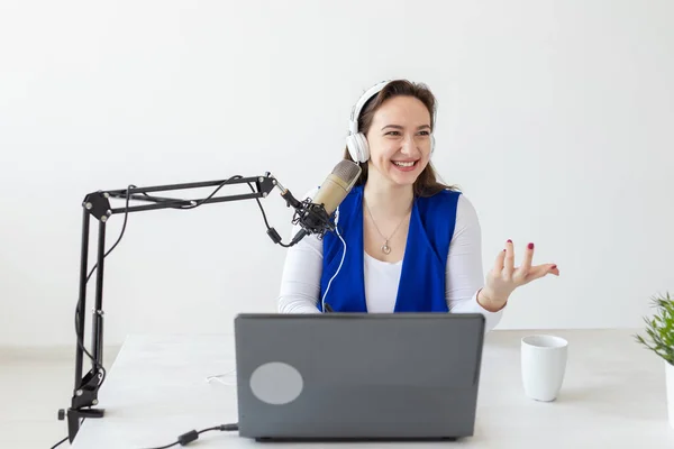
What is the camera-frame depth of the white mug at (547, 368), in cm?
140.9
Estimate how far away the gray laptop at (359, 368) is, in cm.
117.3
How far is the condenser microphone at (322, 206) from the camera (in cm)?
145.1
